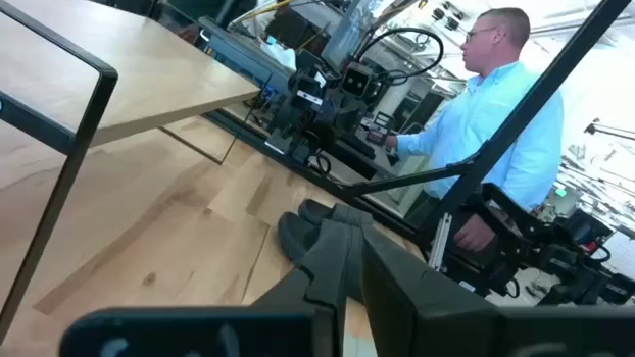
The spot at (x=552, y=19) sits 311.7cm from the camera.
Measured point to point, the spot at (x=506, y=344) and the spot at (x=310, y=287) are 3.6cm apart.
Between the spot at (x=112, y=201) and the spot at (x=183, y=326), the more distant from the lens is the spot at (x=112, y=201).
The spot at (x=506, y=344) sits 3.5cm from the camera.
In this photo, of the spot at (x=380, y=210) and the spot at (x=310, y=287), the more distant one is the spot at (x=380, y=210).
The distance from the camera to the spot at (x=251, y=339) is 3.5cm.
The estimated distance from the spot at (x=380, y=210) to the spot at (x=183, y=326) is 81.2cm.
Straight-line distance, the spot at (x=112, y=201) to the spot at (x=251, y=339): 38.7cm.
